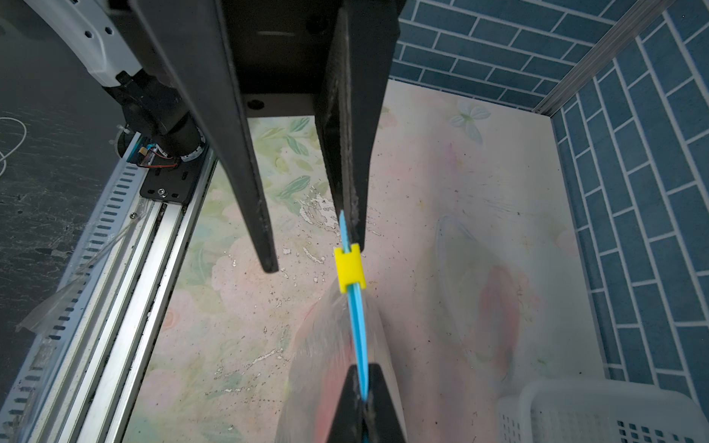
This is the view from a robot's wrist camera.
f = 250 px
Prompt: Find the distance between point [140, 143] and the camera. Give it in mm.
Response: 443 mm.

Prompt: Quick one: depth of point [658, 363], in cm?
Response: 37.3 cm.

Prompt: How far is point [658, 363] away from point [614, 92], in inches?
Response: 18.7 in.

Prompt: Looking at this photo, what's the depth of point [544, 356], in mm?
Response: 411 mm.

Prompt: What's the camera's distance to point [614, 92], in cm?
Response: 51.2 cm.

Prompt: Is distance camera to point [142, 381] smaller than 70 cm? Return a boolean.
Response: True

